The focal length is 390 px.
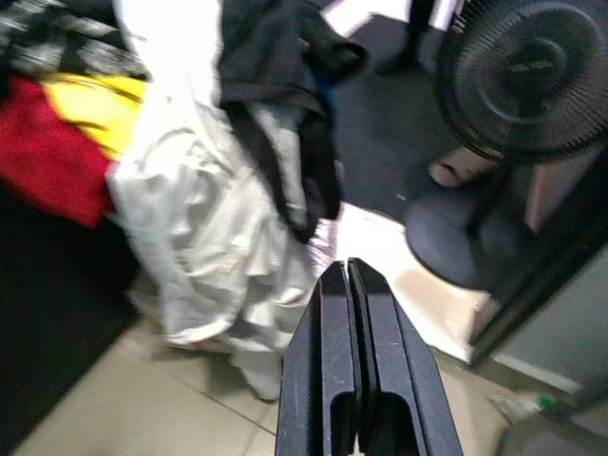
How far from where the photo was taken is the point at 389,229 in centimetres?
101.6

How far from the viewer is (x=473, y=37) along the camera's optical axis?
71.1 cm

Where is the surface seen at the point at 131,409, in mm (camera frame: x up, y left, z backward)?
(-400, 368, -807)

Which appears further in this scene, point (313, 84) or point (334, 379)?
point (313, 84)

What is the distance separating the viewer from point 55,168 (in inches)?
15.49

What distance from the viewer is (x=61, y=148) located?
15.28 inches

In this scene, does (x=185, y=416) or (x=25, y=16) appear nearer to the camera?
(x=25, y=16)

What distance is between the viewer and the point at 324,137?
0.42m

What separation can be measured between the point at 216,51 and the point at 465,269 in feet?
2.58

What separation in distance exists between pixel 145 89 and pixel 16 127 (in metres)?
0.13

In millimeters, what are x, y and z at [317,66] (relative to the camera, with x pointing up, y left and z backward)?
(178, -16, -430)

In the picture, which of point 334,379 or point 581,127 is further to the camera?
point 581,127

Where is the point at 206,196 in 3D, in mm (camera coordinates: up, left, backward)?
(29, 104, -410)

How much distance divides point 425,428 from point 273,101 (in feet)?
1.19

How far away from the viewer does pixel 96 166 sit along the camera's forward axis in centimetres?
40.0

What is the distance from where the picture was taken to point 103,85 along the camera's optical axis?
405mm

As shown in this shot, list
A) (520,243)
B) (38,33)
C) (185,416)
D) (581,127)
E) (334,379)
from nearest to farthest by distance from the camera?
1. (334,379)
2. (38,33)
3. (581,127)
4. (185,416)
5. (520,243)

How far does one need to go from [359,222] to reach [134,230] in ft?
2.33

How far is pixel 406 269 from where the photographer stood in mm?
949

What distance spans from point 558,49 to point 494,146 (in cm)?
18.5

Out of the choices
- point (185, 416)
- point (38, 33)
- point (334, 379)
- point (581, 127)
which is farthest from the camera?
point (185, 416)

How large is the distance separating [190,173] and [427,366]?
362 millimetres

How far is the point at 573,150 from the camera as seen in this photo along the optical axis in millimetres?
664
